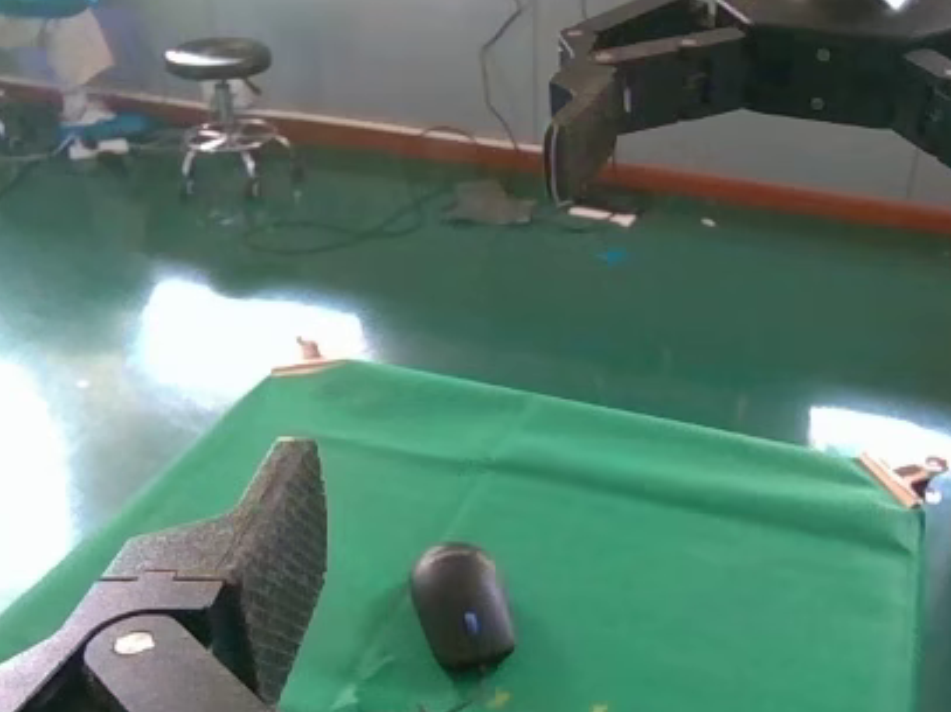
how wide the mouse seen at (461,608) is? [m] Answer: The mouse seen at (461,608): about 0.059 metres.
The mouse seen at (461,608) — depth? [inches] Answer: Close to 25.6 inches.
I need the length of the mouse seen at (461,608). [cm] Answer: 8.4 centimetres.
